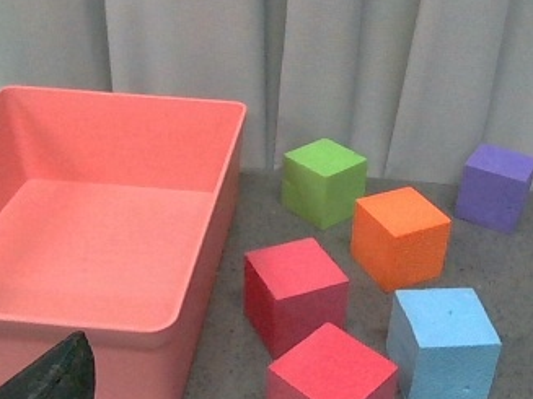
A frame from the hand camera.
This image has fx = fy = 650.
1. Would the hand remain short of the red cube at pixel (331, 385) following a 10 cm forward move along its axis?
Yes
